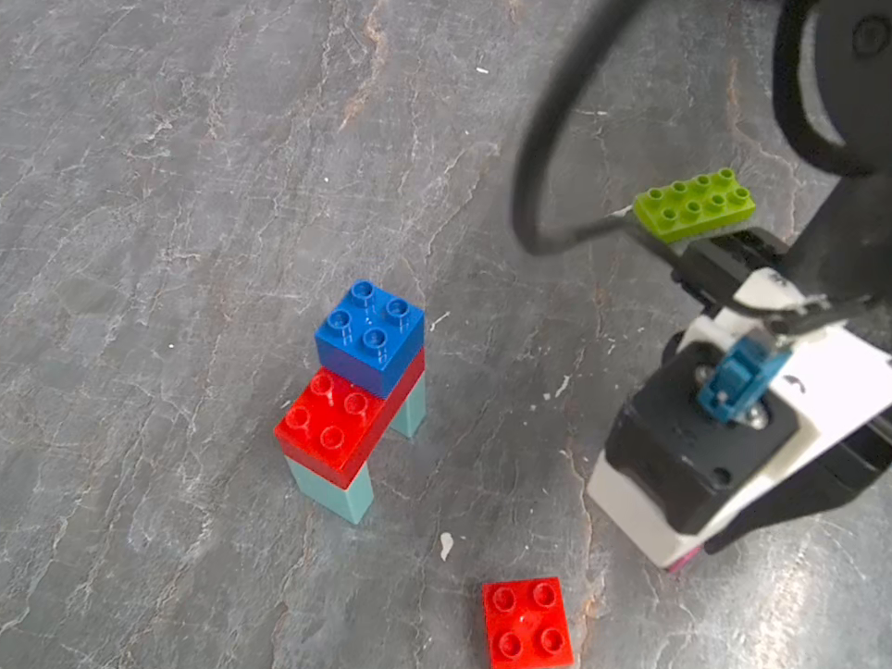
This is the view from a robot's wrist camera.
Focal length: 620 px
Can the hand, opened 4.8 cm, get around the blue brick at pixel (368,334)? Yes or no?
Yes
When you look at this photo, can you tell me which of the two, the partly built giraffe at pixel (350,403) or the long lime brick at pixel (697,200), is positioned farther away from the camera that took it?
The long lime brick
